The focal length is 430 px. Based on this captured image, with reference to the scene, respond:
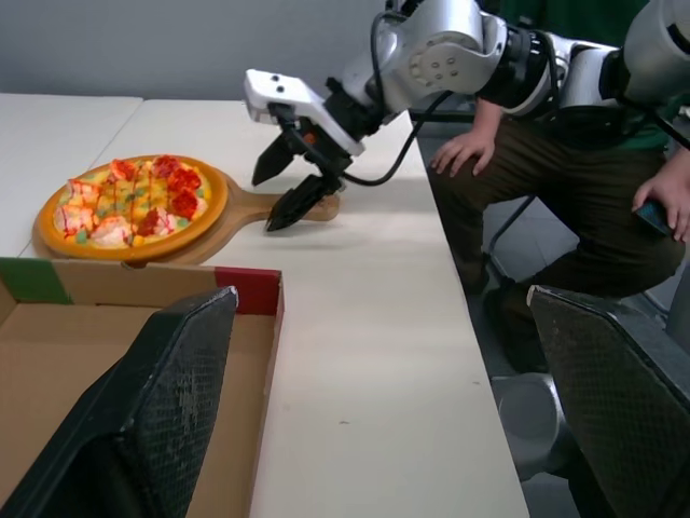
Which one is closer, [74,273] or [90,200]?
[74,273]

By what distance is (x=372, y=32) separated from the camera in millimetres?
344

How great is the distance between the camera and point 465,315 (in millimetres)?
346

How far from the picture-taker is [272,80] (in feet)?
1.14

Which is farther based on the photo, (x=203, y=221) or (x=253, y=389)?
(x=203, y=221)

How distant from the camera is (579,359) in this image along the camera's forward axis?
0.08m

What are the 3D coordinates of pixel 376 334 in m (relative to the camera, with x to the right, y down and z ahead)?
(0.023, 0.056, 0.326)

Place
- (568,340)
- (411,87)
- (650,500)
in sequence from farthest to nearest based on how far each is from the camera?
(411,87)
(568,340)
(650,500)

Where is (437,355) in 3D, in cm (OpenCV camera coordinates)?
(6.7, 7.1, 31.7)

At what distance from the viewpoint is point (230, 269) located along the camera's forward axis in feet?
1.01

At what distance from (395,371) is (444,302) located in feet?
0.27

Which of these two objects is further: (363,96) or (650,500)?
(363,96)

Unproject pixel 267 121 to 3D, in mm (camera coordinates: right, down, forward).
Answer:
(-66, -116, 356)

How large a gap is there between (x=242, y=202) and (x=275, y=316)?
0.494 feet

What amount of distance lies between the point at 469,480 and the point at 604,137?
0.945 feet

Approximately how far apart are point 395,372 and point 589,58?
28.6 cm

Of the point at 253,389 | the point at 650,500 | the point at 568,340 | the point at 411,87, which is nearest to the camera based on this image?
the point at 650,500

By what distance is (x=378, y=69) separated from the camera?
34.3 centimetres

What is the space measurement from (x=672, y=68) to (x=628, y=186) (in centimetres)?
68.0

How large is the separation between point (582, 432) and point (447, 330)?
0.26m

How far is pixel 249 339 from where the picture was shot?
31.1 centimetres

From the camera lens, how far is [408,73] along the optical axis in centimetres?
33.8

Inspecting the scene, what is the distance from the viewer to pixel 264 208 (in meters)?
0.42
